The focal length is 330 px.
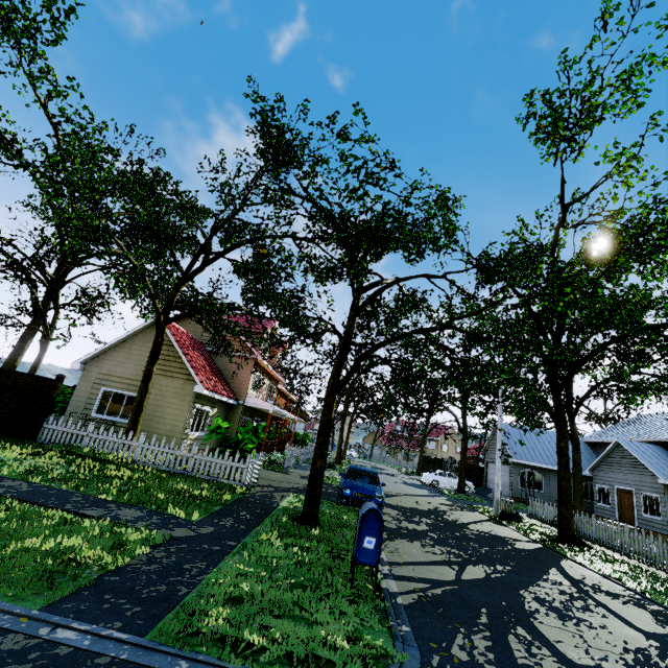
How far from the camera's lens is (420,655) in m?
4.13

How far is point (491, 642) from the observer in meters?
4.80

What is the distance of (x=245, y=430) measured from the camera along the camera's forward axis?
1372cm

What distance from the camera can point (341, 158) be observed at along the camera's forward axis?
767 cm

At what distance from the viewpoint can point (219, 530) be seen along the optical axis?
7152 millimetres

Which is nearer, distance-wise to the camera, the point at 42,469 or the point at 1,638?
the point at 1,638

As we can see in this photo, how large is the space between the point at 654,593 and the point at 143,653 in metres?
12.3

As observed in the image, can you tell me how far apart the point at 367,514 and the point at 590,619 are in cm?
488

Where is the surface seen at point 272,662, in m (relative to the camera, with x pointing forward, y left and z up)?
(3.51, 0.64, -3.45)

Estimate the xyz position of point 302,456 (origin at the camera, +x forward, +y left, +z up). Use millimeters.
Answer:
(25984, 2477, -9541)

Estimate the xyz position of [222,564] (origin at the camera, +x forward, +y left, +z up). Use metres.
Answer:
(5.59, 1.86, -3.85)

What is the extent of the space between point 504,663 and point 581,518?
1697 centimetres

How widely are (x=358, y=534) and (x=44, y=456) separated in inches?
398

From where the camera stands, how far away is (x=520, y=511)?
22.2m

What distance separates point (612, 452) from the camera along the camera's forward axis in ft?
79.8

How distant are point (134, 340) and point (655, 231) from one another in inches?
857

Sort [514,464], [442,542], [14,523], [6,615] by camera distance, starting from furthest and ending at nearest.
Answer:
[514,464] → [442,542] → [14,523] → [6,615]

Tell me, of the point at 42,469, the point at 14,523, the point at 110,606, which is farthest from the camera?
the point at 42,469

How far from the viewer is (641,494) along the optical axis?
70.2 feet

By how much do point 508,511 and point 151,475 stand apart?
16896 mm

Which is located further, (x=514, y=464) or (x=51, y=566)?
(x=514, y=464)

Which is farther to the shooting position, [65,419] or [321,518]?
[65,419]

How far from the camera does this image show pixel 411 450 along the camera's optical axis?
6944 cm
